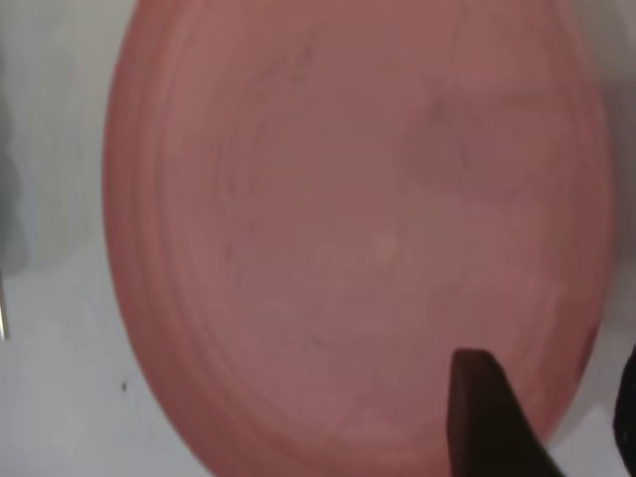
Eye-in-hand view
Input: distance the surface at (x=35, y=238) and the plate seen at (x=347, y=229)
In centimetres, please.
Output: about 23.5cm
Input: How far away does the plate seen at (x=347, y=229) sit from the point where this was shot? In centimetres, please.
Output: about 19.6cm
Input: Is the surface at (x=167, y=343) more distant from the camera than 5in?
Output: yep
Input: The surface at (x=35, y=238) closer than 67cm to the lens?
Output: yep
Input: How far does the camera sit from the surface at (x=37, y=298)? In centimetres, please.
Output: about 36.0cm
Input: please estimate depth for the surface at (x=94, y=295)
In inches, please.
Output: about 12.4in
